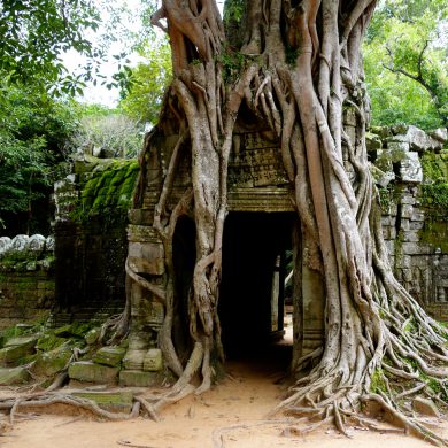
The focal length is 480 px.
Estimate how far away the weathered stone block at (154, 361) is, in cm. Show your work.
Edges: (153, 348), (153, 371)
Real size ≈ 25.6 cm
Size in the image = 371 − 348 = 23 px
Depth = focal length × real size ÷ size in the image = 480 × 25.6 ÷ 23 = 534.3 cm
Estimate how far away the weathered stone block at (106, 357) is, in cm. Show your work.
Edges: (92, 356), (123, 356)
Real size ≈ 35.9 cm
Size in the image = 123 − 92 = 31 px
Depth = focal length × real size ÷ size in the image = 480 × 35.9 ÷ 31 = 555.9 cm
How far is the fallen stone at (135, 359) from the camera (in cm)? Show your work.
Edges: (122, 359), (143, 359)
Real size ≈ 23.3 cm
Size in the image = 143 − 122 = 21 px
Depth = focal length × real size ÷ size in the image = 480 × 23.3 ÷ 21 = 532.6 cm
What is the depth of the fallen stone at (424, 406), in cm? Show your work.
Edges: (411, 404), (440, 413)
Real size ≈ 27.7 cm
Size in the image = √((440 − 411)² + (413 − 404)²) = 30 px
Depth = focal length × real size ÷ size in the image = 480 × 27.7 ÷ 30 = 443.2 cm
